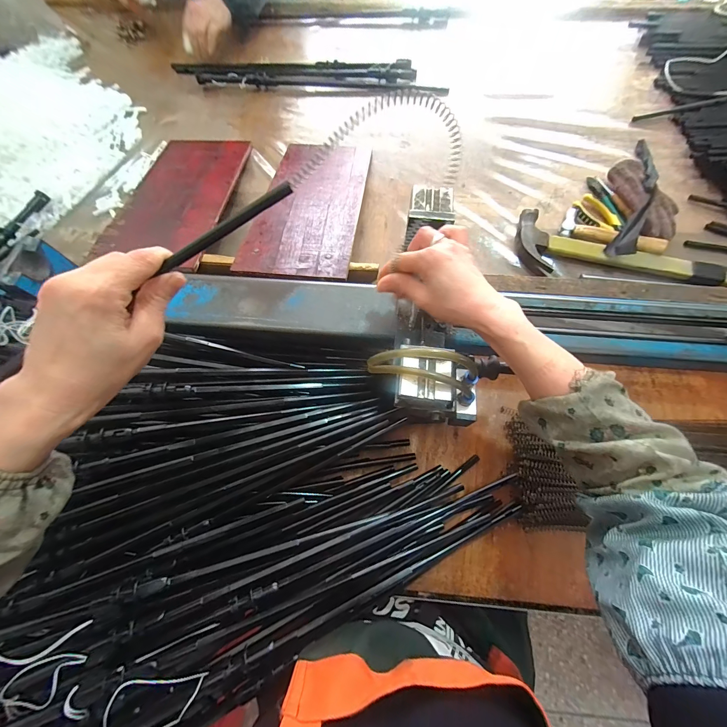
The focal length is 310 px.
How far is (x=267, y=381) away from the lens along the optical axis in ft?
1.360

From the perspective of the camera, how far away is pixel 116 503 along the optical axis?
342mm

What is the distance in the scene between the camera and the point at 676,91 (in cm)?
65.7

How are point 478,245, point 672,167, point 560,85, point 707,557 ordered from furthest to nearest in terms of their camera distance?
point 560,85, point 672,167, point 478,245, point 707,557

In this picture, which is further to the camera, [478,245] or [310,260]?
[478,245]

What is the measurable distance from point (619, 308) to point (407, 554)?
42.2cm

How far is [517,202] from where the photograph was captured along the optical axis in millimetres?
588

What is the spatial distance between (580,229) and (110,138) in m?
0.962

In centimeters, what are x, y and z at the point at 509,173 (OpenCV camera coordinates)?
(28.2, -36.8, 60.8)

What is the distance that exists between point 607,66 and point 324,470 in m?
1.072

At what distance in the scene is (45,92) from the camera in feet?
2.263

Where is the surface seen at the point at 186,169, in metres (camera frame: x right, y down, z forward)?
(-0.344, -0.378, 0.611)

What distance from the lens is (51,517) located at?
0.217 metres

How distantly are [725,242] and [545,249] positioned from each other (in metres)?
0.311

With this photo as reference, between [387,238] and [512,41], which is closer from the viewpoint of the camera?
[387,238]

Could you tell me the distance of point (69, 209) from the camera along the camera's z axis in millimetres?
614

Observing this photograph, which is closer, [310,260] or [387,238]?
[310,260]

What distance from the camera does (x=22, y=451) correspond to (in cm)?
19.9

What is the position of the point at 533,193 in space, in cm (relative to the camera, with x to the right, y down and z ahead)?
(32.4, -32.3, 59.7)

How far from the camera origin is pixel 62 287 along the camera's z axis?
0.652 feet

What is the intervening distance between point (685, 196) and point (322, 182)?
2.210 ft

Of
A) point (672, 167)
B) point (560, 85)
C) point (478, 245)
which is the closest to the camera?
point (478, 245)

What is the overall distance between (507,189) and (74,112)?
924 mm
